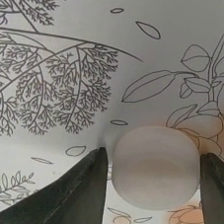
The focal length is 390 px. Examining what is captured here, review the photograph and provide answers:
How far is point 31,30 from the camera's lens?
0.124 metres

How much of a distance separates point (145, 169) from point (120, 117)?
2.1 centimetres

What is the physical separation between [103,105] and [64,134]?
21 millimetres

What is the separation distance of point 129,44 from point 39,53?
0.030 metres

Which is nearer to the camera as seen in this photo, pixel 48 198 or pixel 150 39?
pixel 48 198

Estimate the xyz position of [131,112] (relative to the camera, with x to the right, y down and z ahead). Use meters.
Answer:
(0.007, 0.000, 0.138)

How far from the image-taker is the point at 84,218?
0.106 m

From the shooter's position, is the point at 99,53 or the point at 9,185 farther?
the point at 9,185

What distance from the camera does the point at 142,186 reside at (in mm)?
142

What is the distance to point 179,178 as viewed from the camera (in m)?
0.139

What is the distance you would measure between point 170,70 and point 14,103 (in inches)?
2.22

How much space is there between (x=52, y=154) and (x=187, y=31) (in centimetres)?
7.1

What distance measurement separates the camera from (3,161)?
0.522 ft

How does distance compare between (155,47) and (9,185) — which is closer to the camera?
(155,47)

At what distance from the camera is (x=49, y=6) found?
0.390 ft

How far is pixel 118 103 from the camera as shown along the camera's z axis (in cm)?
13.6

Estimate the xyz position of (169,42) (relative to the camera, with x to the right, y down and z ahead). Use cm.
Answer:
(1.8, -2.2, 12.0)

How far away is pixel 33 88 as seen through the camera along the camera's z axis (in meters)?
0.137

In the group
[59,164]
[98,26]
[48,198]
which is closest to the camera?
[48,198]

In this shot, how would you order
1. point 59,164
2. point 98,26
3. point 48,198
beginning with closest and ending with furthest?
point 48,198
point 98,26
point 59,164

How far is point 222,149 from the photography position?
5.60 inches

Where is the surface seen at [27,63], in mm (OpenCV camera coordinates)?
(-28, -16, 132)
